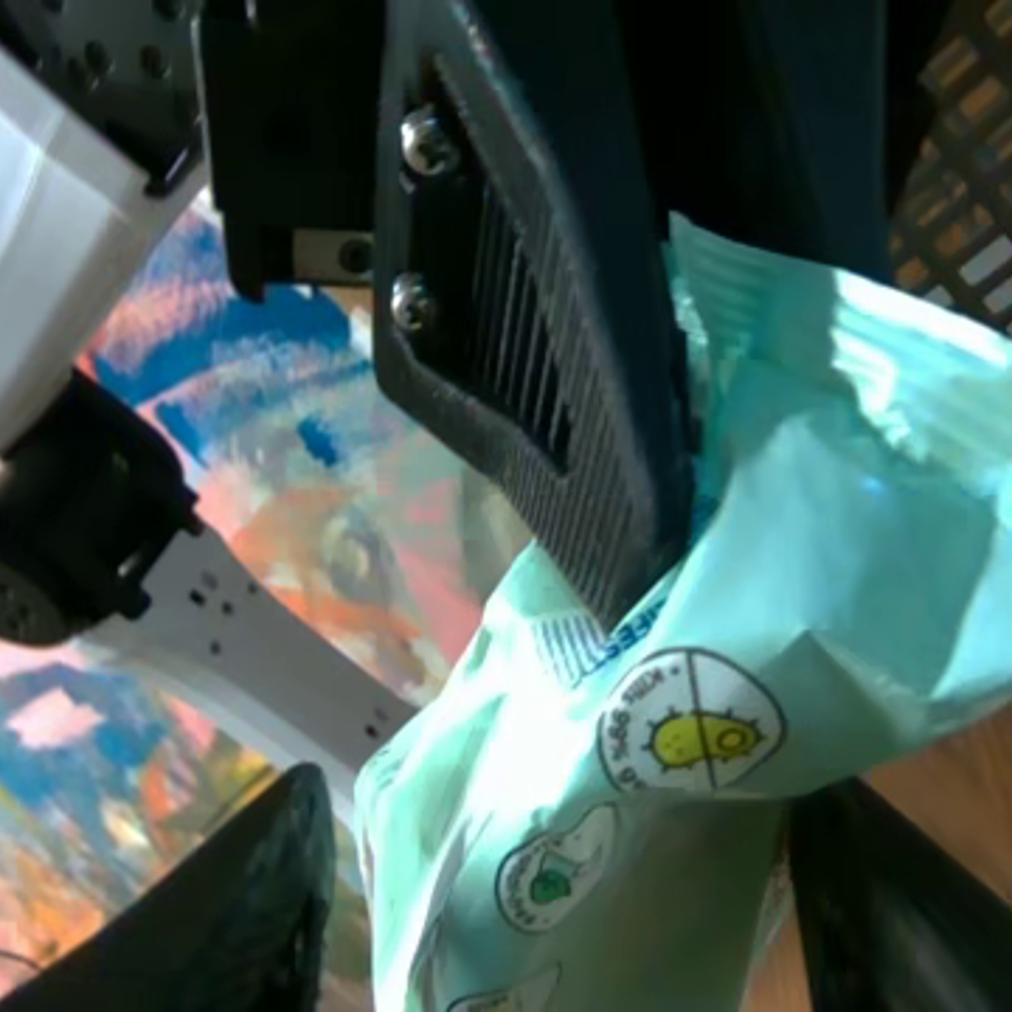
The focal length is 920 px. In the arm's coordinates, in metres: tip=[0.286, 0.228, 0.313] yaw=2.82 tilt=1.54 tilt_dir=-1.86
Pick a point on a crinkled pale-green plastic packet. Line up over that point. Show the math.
Crinkled pale-green plastic packet: pixel (979, 524)
Going straight down, the gripper lands at: (546, 836)
Offset right in the picture ≈ 0.052 m
Offset up in the picture ≈ -0.018 m (measured in the arm's xy plane; from this camera angle, the point appears above the landing spot)
Picture right, in the arm's axes = (cos(yaw), sin(yaw)) = (cos(2.82), sin(2.82)) = (-0.949, 0.316)
Picture up, in the arm's axes = (-sin(yaw), cos(yaw)) = (-0.316, -0.949)
Move = offset right × picture right + offset up × picture up = 0.052 × (-0.949, 0.316) + (-0.018) × (-0.316, -0.949) = (-0.044, 0.034) m
Target = tip + move = (0.286, 0.228) + (-0.044, 0.034) = (0.242, 0.262) m
Distance to move = √((-0.044)² + 0.034²) = 0.056 m
Lined up already (within 0.02 m)? 0.056 ≥ 0.02, so no
